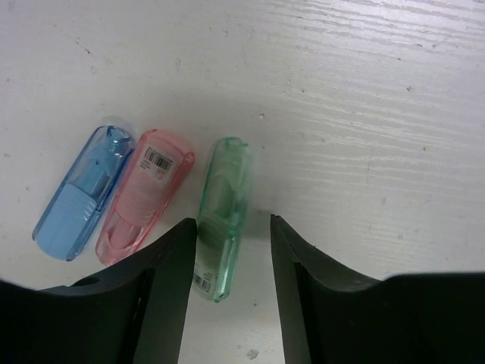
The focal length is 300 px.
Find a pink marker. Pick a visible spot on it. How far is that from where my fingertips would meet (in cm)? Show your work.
Where the fingertips would meet: at (233, 223), depth ≈ 14.9 cm
Pink marker: at (164, 158), depth ≈ 14.0 cm
Forward = object depth - fingertip depth = 14.0 - 14.9 = -0.9 cm
Right of the fingertips ≈ -3.2 cm
Down from the fingertips ≈ -3.1 cm
Total distance = sqrt(forward^2 + right^2 + down^2) = sqrt((-0.9)^2 + (-3.2)^2 + (-3.1)^2) = 4.5 cm
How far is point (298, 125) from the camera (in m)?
0.139
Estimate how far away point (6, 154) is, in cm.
16.0
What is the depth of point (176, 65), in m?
0.135
